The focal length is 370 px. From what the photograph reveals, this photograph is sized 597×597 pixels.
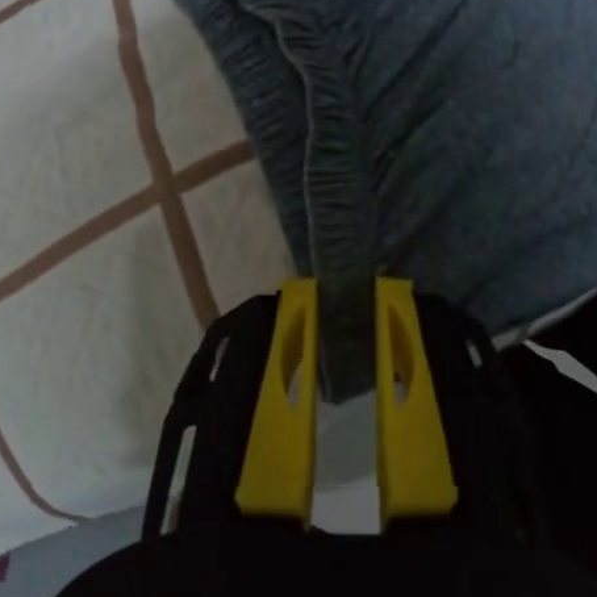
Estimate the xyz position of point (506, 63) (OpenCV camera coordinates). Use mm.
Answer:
(153, -177, 216)

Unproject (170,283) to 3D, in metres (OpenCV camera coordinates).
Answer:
(-0.086, -0.010, 0.240)

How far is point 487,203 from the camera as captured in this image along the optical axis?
22.1 cm

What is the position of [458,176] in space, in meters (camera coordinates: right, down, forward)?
(0.104, -0.080, 0.220)

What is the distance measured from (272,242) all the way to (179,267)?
6.4 centimetres

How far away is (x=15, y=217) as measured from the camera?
0.773 feet

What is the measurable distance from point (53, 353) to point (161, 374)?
0.091m

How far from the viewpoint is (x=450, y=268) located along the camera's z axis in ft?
0.741

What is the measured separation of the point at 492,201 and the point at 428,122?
68mm

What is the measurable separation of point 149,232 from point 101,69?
0.136 m

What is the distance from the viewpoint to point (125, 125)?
0.759ft

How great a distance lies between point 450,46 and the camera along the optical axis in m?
0.216

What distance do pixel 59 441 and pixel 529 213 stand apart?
1.293 feet

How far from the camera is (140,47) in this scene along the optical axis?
0.226 meters

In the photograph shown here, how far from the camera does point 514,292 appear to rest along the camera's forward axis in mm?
232

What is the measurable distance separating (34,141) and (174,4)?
14.8 cm

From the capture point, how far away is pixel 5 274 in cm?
24.0

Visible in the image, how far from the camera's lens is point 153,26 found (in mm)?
225
